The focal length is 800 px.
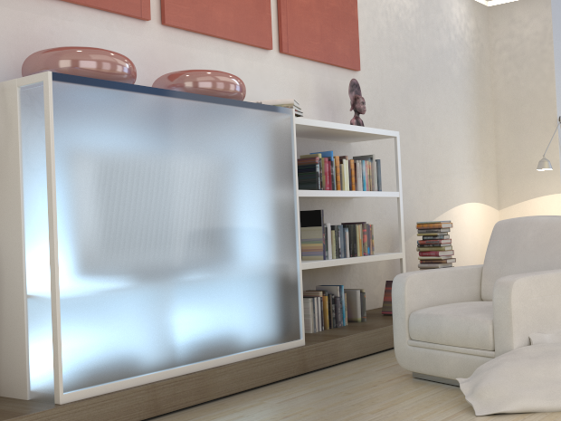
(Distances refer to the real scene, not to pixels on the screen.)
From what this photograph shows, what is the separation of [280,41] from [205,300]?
2.35 metres

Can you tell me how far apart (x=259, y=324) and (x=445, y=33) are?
176 inches

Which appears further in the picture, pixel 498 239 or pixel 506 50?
pixel 506 50

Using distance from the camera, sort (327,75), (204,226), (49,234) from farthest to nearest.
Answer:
(327,75), (204,226), (49,234)

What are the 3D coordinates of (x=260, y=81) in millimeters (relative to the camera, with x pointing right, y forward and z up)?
(-138, 5575, 896)

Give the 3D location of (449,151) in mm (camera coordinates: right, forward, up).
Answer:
(1647, 7728, 575)

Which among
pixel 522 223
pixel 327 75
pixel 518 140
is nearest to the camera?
pixel 522 223

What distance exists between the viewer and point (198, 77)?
14.3 ft

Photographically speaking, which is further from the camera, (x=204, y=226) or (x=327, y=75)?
(x=327, y=75)

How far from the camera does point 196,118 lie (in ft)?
13.5

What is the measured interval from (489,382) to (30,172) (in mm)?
2209

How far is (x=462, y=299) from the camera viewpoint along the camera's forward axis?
4.59 metres

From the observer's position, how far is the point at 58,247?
3458 millimetres

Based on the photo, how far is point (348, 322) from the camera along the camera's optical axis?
18.7 ft

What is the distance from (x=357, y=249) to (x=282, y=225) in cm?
124

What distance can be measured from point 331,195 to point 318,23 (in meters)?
1.49

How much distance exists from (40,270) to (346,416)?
1.48 m

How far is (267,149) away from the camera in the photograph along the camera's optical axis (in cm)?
454

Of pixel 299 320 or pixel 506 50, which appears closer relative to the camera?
pixel 299 320

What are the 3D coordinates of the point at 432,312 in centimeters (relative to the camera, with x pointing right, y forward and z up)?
(81, 421, -54)

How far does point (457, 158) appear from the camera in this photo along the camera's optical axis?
785cm

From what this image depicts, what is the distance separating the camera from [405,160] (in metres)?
7.07

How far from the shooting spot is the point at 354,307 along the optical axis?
5692 mm
